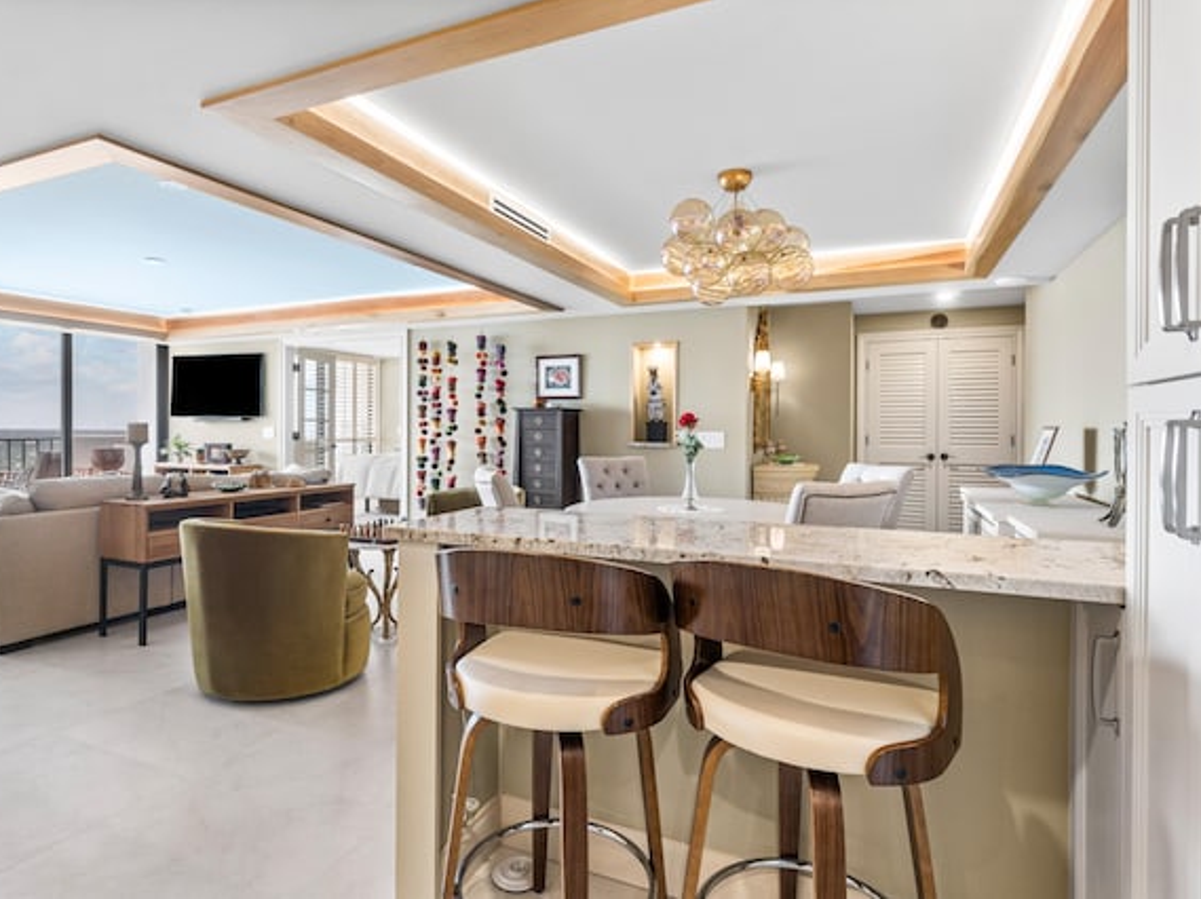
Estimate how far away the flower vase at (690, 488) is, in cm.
400.4
